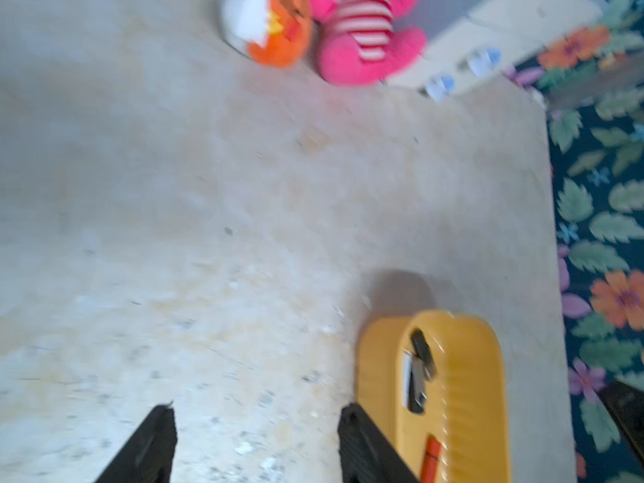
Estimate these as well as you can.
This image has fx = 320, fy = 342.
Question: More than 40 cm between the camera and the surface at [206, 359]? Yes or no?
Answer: No

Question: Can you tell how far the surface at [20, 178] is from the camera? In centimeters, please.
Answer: 18.8

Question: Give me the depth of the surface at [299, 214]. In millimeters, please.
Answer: 329

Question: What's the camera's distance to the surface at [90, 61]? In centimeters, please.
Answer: 22.5

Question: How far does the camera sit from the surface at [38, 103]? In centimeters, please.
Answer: 20.0

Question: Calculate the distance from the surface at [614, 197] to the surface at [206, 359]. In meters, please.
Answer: 0.726

